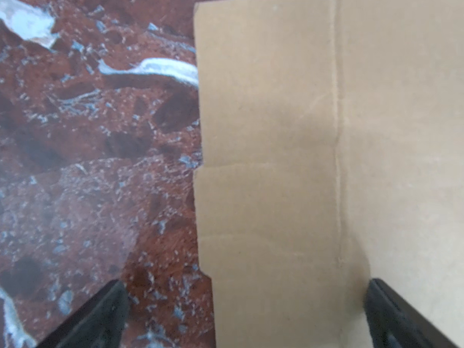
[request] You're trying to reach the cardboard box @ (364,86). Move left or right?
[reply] right
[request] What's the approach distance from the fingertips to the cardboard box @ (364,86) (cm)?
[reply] 3.2 centimeters
